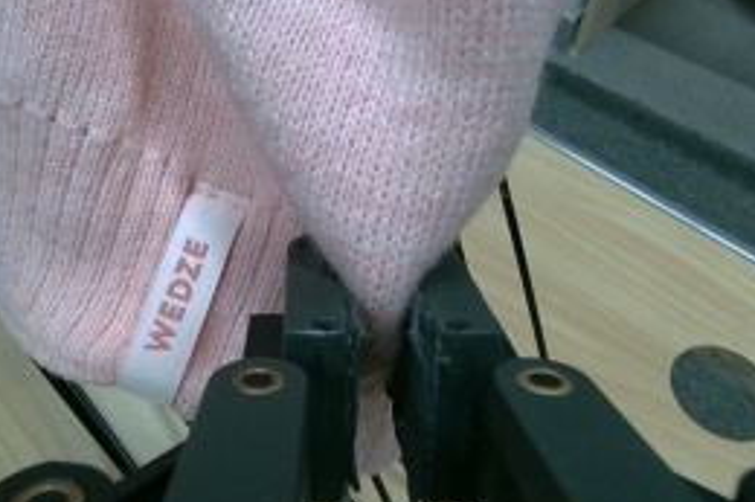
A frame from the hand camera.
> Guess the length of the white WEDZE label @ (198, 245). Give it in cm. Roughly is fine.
End to end, the white WEDZE label @ (198, 245) spans about 4 cm.
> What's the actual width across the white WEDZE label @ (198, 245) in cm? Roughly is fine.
To fit around the white WEDZE label @ (198, 245), the fingers should spread 1 cm.
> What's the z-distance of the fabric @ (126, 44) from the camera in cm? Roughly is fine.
The camera sees the fabric @ (126, 44) at a depth of 11 cm.
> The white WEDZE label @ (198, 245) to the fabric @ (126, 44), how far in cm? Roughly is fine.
The actual distance between the white WEDZE label @ (198, 245) and the fabric @ (126, 44) is close to 4 cm.
